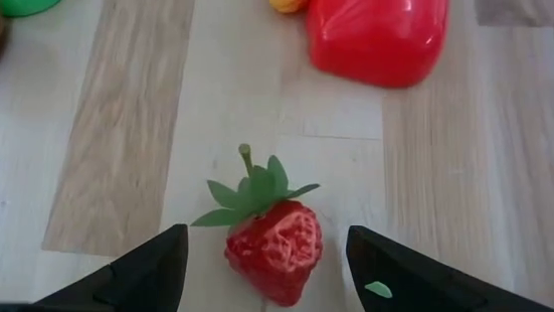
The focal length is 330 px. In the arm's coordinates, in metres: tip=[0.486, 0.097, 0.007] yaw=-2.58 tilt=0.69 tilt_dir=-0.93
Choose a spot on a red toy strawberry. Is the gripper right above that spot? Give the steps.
Red toy strawberry: at (273, 243)
Going straight down, the gripper lands at: (269, 237)
Offset right in the picture: about 0.001 m
Offset up in the picture: about -0.003 m
Picture right, in the arm's axes = (cos(yaw), sin(yaw)) = (cos(-2.58), sin(-2.58)) = (-0.846, -0.533)
Picture up, in the arm's axes = (-sin(yaw), cos(yaw)) = (0.533, -0.846)
Move = offset right * picture right + offset up * picture up = 0.001 * (-0.846, -0.533) + (-0.003) * (0.533, -0.846) = (-0.002, 0.002) m
Goal = tip + move = (0.486, 0.097) + (-0.002, 0.002) = (0.484, 0.099) m
Distance to move = sqrt((-0.002)^2 + 0.002^2) = 0.003 m
Lined up (within 0.02 m)? 0.003 < 0.02, so yes
